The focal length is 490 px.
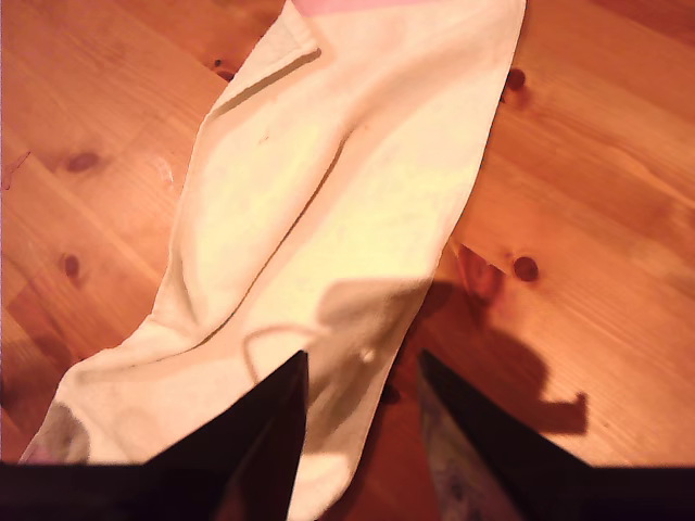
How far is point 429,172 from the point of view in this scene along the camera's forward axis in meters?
0.323

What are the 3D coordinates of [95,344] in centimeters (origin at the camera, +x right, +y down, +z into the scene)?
(-17.6, 5.8, 33.9)

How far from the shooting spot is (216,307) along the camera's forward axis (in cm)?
32.8

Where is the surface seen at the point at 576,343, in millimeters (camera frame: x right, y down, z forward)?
(124, 46, 276)

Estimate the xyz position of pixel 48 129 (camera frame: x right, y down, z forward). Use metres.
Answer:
(-0.248, -0.106, 0.402)

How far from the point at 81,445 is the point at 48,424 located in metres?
0.029

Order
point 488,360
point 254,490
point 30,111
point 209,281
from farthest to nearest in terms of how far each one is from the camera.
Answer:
point 30,111 → point 209,281 → point 488,360 → point 254,490

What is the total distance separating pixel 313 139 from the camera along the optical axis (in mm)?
348

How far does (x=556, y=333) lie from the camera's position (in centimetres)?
28.0

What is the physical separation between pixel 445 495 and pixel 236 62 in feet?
1.185

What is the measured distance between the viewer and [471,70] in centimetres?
33.6

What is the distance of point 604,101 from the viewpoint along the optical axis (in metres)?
0.311

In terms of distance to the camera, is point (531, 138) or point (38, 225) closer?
point (531, 138)

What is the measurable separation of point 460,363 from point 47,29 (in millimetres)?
449

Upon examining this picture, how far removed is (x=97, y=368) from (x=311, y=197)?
7.08 inches

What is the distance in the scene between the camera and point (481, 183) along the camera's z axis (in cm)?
31.3

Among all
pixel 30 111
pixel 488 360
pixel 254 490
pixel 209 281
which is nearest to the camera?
pixel 254 490

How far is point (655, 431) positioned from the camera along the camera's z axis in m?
0.257

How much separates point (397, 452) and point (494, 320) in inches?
3.68

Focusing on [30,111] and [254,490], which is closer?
[254,490]

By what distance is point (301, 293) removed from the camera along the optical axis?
1.044 ft

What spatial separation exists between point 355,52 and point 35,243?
0.278m

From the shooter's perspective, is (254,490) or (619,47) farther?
(619,47)
